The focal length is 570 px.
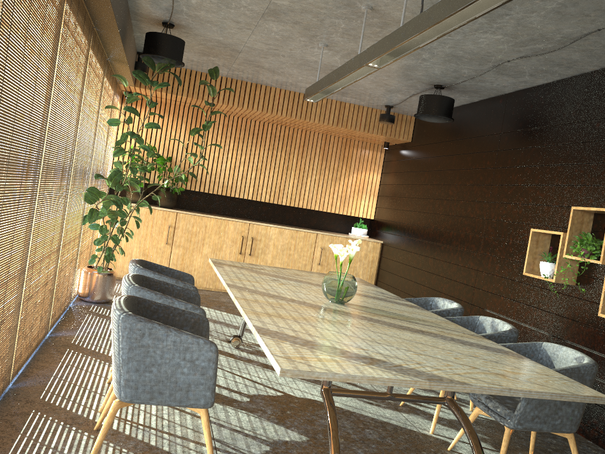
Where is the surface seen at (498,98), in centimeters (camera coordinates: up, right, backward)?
(166, 254, -734)

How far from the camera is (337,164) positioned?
10.6 m

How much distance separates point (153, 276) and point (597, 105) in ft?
15.0

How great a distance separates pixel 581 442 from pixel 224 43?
5726mm

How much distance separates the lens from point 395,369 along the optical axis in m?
2.88

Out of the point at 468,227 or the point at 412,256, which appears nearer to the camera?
the point at 468,227

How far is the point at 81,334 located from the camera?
583 cm

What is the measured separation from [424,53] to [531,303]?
2.93 metres

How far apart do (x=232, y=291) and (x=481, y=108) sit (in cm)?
492

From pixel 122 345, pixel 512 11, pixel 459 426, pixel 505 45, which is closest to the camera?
pixel 122 345

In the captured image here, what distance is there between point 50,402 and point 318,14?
4049mm

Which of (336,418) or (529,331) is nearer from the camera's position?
(336,418)

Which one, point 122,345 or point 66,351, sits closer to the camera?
point 122,345

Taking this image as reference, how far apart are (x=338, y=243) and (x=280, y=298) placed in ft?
18.9

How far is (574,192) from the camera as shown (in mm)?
5756

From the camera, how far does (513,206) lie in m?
6.70

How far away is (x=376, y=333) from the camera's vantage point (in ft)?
12.1

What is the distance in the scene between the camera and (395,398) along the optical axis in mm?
3512

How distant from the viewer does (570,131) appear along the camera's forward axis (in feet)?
19.5

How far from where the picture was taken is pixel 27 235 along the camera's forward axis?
156 inches

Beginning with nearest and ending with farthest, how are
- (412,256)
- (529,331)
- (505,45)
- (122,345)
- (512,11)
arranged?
1. (122,345)
2. (512,11)
3. (505,45)
4. (529,331)
5. (412,256)

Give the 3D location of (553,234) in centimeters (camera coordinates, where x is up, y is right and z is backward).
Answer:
(-8, 263, -597)

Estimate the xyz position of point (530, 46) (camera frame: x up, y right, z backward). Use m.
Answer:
(1.70, 2.14, -5.33)
